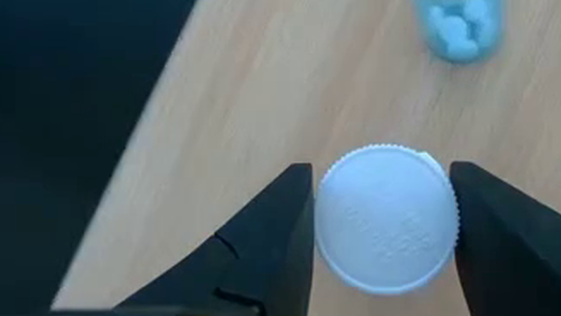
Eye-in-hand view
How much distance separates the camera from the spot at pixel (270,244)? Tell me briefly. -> It's 7.4 cm away.
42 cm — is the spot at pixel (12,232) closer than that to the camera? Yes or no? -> yes
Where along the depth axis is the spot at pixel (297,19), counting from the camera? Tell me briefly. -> Around 18.4 cm.
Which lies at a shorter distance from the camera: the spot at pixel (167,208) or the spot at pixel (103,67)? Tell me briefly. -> It's the spot at pixel (167,208).
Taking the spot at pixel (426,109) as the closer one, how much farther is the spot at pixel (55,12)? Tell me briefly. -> The spot at pixel (55,12) is farther by 10.5 cm.
